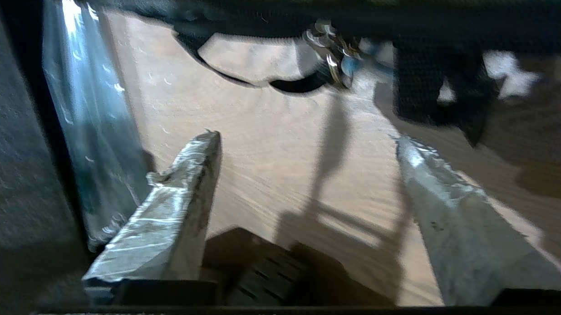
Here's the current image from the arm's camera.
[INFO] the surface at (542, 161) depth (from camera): 20.9 centimeters.
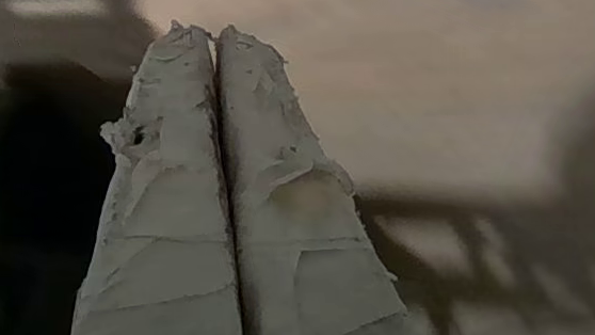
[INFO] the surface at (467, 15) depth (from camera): 44.3 centimeters.
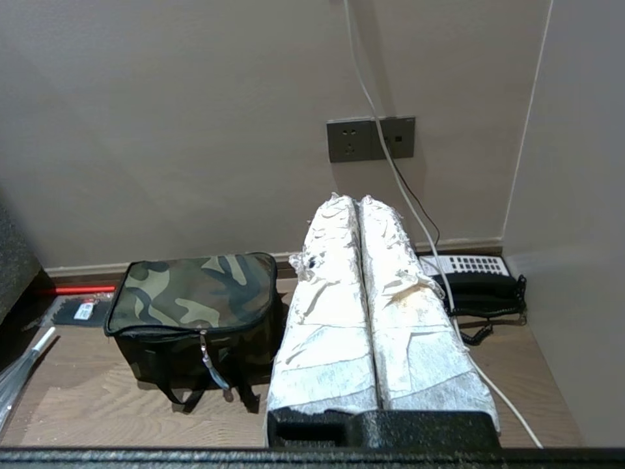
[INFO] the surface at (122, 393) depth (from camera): 85.9 centimeters.
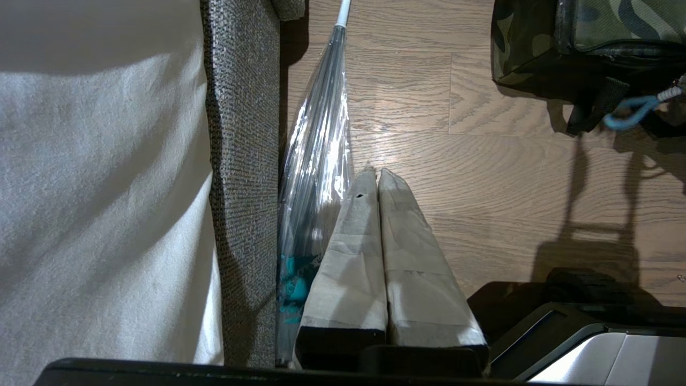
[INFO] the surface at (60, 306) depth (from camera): 12.2 centimeters.
